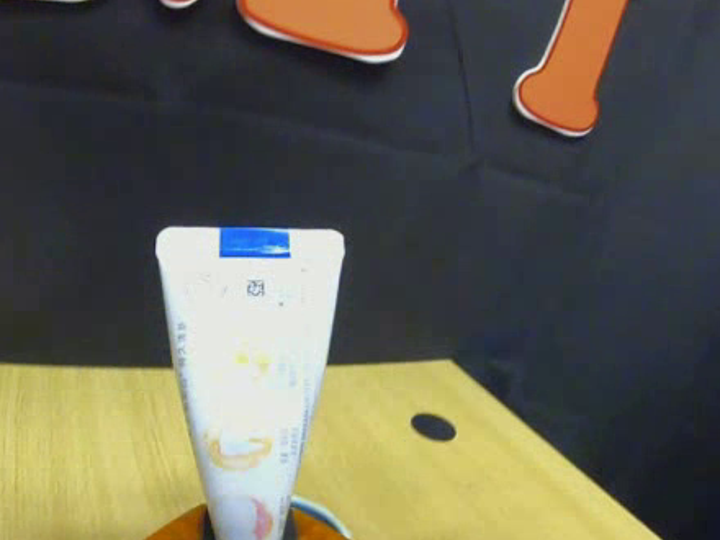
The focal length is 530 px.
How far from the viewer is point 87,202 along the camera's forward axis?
0.390m

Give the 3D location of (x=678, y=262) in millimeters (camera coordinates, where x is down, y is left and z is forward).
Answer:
(-17, -485, 683)

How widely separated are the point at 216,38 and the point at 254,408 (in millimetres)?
376

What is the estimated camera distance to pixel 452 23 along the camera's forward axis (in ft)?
1.454

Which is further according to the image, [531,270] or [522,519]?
[531,270]

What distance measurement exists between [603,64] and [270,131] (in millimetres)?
423

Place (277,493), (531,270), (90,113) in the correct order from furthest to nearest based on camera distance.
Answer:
(531,270)
(90,113)
(277,493)

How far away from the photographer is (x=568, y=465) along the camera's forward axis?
0.555 m

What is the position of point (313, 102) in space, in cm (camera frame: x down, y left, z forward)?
(-16.7, 3.6, 43.8)

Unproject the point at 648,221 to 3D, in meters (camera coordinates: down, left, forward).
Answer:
(-0.084, -0.441, 0.702)

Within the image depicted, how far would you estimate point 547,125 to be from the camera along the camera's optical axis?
1.825 ft

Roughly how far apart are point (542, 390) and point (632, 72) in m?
0.588

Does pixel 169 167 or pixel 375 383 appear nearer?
pixel 169 167

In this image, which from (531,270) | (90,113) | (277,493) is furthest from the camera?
(531,270)

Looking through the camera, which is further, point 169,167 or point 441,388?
point 441,388

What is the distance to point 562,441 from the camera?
2.751 feet

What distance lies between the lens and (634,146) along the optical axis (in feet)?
2.088

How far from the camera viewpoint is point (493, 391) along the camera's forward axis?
2.652ft

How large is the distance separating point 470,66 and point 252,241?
0.467m

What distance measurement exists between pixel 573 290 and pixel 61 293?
69.1 cm

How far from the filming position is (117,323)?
18.37 inches

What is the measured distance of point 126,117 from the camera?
36.9 centimetres

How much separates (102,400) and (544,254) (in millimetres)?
582
